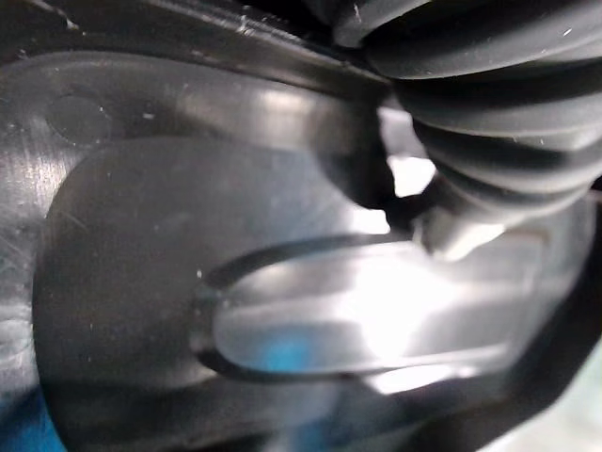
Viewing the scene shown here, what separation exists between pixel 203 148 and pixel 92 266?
4.0cm

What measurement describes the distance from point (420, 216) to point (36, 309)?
11.5 cm

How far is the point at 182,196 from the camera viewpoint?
2.95 inches

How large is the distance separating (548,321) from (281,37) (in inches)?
6.94

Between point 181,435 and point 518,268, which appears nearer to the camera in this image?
point 181,435

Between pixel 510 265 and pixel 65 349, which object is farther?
pixel 510 265

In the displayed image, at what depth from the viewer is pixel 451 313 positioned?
0.445ft

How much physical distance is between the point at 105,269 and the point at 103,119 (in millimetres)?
36

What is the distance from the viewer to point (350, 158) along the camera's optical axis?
0.098m

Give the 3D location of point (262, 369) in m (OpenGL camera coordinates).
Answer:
(-0.018, -0.052, -0.109)

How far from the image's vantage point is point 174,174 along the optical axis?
0.073m

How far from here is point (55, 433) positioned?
0.095m

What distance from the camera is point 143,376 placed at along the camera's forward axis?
3.39 inches

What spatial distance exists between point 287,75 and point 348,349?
0.102 m

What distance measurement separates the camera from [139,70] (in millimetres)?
63

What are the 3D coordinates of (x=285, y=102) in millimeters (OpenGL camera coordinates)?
(-7, 38, -82)

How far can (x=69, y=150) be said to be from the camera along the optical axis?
6.2cm

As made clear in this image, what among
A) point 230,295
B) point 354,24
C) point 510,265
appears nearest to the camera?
point 354,24

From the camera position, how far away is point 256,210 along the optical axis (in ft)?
0.285

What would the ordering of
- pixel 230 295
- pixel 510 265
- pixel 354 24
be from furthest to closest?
1. pixel 510 265
2. pixel 230 295
3. pixel 354 24

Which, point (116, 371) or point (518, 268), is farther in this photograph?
point (518, 268)

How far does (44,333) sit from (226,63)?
0.080 m

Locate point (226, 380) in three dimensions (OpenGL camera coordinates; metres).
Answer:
(-0.029, -0.051, -0.099)
